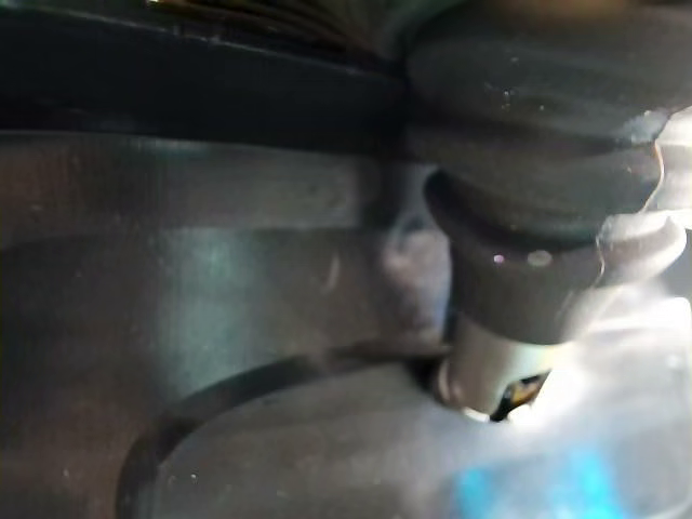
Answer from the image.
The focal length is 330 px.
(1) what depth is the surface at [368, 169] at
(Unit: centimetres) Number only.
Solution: 10.4
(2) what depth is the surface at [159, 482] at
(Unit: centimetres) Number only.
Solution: 9.7
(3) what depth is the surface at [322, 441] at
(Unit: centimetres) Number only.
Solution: 11.0
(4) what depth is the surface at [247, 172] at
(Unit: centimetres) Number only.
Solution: 9.4
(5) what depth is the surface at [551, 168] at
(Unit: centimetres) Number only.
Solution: 7.0
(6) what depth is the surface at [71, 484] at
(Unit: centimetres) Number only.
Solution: 8.9
